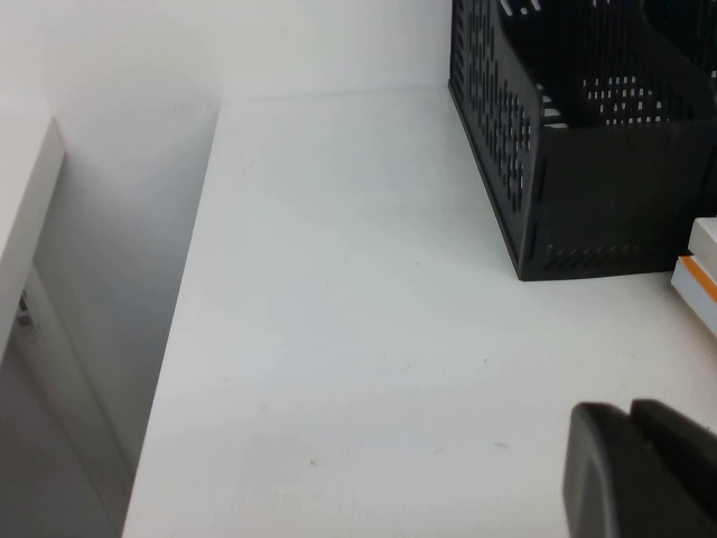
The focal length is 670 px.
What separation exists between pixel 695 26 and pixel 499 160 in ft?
0.679

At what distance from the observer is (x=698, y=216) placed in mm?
367

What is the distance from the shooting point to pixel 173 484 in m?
0.293

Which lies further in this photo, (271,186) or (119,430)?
(119,430)

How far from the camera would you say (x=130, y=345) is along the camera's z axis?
2.360ft

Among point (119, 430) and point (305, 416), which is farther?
point (119, 430)

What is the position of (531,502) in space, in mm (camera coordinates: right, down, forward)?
(73, 93, 282)

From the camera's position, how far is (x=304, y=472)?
296mm

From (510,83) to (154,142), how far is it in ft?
1.067

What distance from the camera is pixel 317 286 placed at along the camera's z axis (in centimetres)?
38.9

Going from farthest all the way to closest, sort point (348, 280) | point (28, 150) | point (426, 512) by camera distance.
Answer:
point (28, 150), point (348, 280), point (426, 512)

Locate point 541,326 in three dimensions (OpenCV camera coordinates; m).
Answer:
(0.099, 0.026, 0.359)

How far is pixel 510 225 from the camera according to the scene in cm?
40.2

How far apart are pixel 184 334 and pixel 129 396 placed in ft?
1.463

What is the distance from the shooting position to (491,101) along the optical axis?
433 mm

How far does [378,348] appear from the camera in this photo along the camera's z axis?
13.81 inches

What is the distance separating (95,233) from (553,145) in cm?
44.9

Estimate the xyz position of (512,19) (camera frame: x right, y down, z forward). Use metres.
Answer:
(0.128, -0.209, 0.552)

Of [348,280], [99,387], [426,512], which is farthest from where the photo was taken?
[99,387]

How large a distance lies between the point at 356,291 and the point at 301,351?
0.175 feet

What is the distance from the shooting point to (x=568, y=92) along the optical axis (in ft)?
1.777

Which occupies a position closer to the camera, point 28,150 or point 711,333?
point 711,333

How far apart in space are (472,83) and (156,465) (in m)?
0.337
